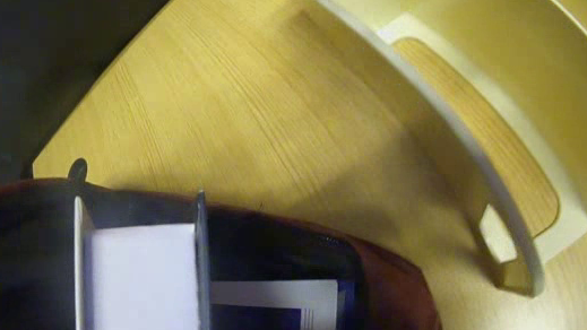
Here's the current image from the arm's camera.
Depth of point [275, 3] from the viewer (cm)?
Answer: 37.0 centimeters.
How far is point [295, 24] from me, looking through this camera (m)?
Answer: 0.355 meters.
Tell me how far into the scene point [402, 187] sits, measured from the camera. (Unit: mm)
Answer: 278 millimeters.
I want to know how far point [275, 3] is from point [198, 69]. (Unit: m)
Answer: 0.123 meters.
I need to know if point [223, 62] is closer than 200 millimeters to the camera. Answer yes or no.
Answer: No.
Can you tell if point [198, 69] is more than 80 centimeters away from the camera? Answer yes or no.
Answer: No.
